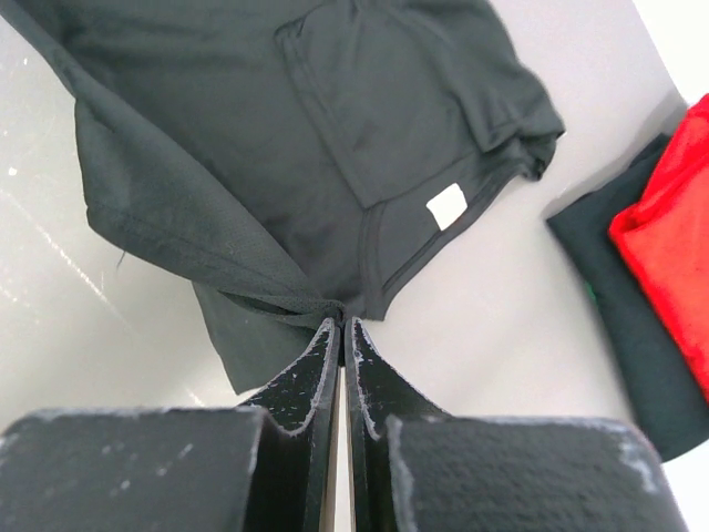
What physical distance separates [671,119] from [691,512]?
1.235 feet

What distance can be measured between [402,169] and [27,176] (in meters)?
0.249

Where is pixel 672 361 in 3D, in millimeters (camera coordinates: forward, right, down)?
(370, 275, 79)

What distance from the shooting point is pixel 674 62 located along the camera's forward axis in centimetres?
41.7

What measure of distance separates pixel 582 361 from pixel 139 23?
44.3 centimetres

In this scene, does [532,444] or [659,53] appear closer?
[532,444]

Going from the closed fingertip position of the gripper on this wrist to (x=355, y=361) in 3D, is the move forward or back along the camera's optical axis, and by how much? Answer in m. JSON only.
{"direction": "back", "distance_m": 0.046}

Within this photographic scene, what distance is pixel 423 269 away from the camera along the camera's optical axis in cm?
34.6

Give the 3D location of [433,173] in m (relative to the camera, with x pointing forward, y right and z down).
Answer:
(0.345, 0.063, -0.076)

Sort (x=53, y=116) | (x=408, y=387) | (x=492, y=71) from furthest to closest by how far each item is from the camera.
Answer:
(x=492, y=71) > (x=53, y=116) > (x=408, y=387)

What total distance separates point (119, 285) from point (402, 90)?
0.805 ft

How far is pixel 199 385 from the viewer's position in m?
0.296

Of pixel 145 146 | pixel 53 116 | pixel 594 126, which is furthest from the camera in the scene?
pixel 594 126

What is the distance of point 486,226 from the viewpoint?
36.3 centimetres

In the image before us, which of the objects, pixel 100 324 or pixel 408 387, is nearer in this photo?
pixel 408 387

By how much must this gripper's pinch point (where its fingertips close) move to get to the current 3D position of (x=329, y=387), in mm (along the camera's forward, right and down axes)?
(-59, -1, 4)

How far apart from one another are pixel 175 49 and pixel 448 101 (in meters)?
0.201

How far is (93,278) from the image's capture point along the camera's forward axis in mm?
274

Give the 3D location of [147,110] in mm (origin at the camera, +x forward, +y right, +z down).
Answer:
(280, -134, -104)

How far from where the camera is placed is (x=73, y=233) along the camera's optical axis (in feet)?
0.884

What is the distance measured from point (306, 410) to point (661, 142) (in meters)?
0.473

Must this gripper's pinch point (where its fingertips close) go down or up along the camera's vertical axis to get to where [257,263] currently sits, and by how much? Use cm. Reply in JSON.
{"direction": "up", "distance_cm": 2.3}

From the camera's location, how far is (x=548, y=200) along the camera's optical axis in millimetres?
382

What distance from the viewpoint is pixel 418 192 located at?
0.342m

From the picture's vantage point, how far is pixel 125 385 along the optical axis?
0.923ft

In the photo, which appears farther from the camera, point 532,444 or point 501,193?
point 501,193

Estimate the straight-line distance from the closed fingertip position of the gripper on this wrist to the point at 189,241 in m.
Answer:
0.093
